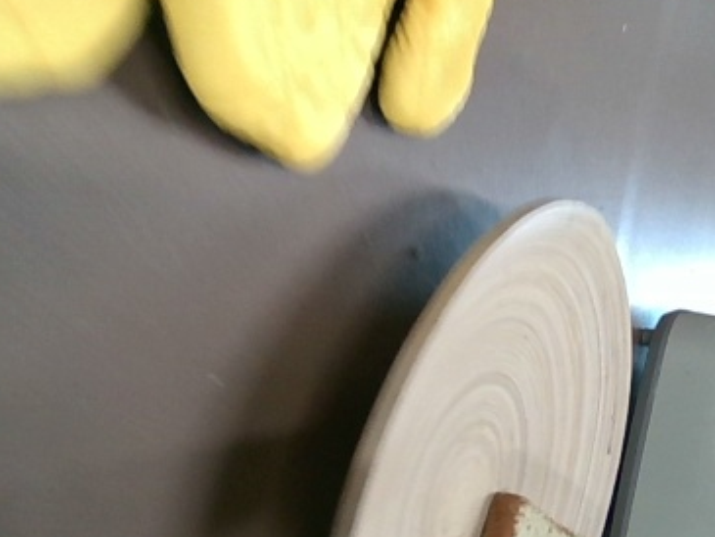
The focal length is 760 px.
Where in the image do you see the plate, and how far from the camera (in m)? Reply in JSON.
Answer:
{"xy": [476, 404], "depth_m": 0.307}

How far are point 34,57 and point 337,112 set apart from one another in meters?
0.086

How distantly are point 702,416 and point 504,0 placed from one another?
386 mm

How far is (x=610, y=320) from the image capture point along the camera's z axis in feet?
1.262

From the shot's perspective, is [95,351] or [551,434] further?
[551,434]

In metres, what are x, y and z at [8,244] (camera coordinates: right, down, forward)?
(-0.075, -0.005, 0.172)

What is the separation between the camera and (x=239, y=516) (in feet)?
0.793

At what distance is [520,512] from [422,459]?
0.309ft

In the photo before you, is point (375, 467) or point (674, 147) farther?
point (674, 147)

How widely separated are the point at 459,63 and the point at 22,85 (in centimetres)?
15.0

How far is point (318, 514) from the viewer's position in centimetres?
27.6

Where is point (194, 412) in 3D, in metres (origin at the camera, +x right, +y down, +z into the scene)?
(-0.047, 0.042, 0.221)

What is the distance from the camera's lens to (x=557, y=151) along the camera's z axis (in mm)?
413

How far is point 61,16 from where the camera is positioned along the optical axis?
157 millimetres

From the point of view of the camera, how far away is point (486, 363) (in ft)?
1.005

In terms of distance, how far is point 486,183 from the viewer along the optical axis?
35.1 centimetres

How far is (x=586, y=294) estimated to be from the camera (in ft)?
1.188

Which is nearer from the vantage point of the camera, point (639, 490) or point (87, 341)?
point (87, 341)
